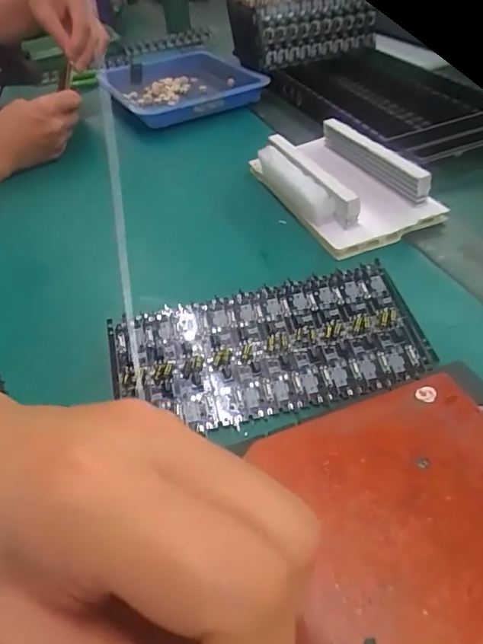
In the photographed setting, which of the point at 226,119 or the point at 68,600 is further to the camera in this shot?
the point at 226,119

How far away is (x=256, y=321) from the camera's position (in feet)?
0.902

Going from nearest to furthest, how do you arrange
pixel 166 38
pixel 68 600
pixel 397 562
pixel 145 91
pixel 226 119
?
pixel 68 600, pixel 397 562, pixel 226 119, pixel 145 91, pixel 166 38

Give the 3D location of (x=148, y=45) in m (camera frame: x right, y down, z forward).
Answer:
(-0.168, -0.498, 0.870)

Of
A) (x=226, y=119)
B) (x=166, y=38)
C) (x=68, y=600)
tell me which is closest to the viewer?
(x=68, y=600)

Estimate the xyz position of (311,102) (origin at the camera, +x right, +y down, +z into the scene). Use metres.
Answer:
(0.079, -0.249, 0.546)

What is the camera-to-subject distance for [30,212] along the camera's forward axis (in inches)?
20.06

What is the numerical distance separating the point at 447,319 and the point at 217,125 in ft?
1.289

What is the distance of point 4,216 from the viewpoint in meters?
0.511

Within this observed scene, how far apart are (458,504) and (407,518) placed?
1.8 centimetres

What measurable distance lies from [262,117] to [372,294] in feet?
1.134

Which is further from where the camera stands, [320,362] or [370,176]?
[370,176]

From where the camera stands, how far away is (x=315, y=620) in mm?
141

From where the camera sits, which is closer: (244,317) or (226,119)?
(244,317)

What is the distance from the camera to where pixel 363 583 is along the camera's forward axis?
0.149 m

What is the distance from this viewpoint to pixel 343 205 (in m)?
0.340

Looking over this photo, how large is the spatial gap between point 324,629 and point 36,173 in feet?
1.709

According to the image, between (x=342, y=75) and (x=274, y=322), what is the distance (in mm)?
440

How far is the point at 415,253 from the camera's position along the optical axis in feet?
1.073

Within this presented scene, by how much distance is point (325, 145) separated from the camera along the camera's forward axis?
45.1 cm

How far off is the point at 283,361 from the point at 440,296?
0.109 m

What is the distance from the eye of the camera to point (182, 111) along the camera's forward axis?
557 millimetres

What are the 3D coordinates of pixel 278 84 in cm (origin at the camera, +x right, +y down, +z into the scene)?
(4.5, -29.1, 59.2)
